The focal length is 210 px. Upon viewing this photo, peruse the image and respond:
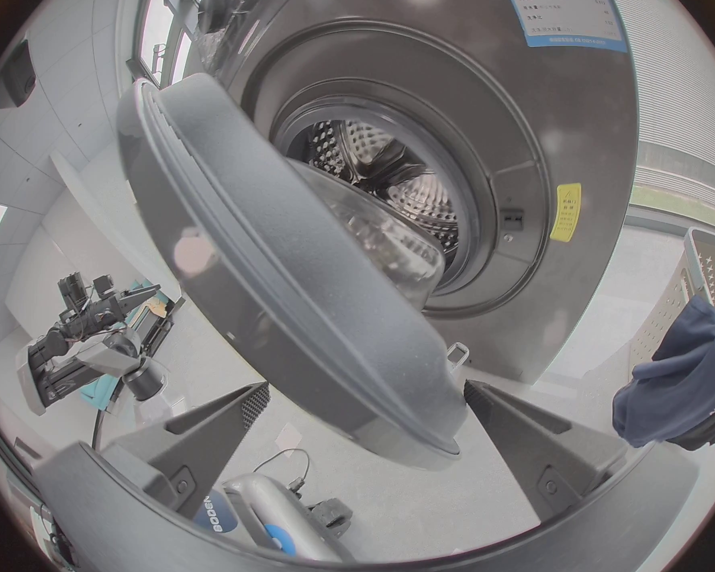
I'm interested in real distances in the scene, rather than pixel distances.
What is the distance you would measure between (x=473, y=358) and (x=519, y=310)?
238 mm

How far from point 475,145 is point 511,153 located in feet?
0.09

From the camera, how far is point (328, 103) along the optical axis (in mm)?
152

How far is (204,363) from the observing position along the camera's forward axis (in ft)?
3.60

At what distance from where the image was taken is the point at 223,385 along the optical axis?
35.88 inches

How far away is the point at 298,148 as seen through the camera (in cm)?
26.4

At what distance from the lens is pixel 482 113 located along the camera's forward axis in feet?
0.33

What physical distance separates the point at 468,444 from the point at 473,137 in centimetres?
57.4

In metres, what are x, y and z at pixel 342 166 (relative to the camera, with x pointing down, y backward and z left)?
(-0.342, -0.551, 0.044)

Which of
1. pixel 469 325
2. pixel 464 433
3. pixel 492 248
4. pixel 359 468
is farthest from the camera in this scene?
pixel 359 468

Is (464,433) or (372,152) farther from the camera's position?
(372,152)

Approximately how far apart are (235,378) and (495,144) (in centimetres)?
120.0

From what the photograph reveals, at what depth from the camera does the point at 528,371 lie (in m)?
0.33

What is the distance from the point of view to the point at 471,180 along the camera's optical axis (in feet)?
0.49

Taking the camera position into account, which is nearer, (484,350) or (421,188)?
(484,350)

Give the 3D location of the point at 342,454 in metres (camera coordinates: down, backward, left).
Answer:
(0.474, -0.494, 0.045)

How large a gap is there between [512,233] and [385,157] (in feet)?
1.38

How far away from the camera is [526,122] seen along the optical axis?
0.289ft

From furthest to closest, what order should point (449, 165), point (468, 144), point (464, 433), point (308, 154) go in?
1. point (464, 433)
2. point (308, 154)
3. point (449, 165)
4. point (468, 144)

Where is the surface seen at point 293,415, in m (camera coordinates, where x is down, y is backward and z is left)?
(0.451, -0.643, 0.222)

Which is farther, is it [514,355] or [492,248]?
[514,355]

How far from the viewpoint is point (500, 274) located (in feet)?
0.69

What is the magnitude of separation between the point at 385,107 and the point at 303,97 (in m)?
0.09
